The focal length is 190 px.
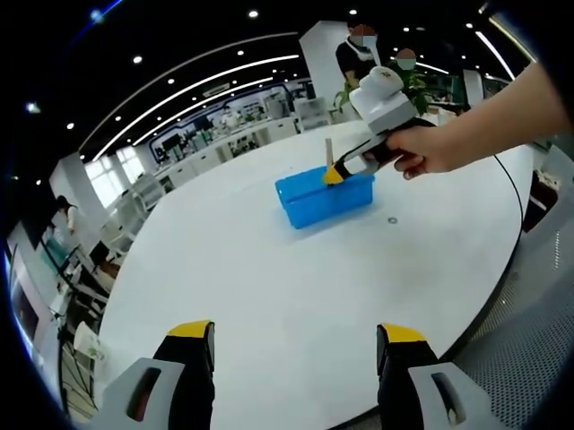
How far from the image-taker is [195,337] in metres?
0.08

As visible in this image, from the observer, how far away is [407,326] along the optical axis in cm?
15.5

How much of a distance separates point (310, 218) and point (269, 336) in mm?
197

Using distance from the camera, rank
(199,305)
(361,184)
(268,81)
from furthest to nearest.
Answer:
(268,81) > (361,184) > (199,305)

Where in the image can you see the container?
[308, 202]

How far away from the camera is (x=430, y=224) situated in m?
0.25

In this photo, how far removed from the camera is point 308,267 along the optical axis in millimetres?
255

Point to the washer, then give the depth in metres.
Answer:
(392, 220), 0.279 metres

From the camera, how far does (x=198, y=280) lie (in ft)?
0.95

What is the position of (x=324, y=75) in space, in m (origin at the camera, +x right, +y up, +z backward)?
(0.466, 2.791, -2.457)

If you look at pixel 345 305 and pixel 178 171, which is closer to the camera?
pixel 345 305

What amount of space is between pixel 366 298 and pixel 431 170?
0.18m

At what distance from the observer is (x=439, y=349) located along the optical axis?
0.12 metres

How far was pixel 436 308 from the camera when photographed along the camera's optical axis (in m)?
0.15

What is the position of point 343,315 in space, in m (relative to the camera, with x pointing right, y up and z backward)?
(0.050, -0.089, -0.188)

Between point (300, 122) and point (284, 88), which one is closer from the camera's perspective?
point (300, 122)

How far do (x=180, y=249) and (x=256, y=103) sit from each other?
17.181ft

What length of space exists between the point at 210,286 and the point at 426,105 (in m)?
0.88

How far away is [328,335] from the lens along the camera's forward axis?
0.18 m
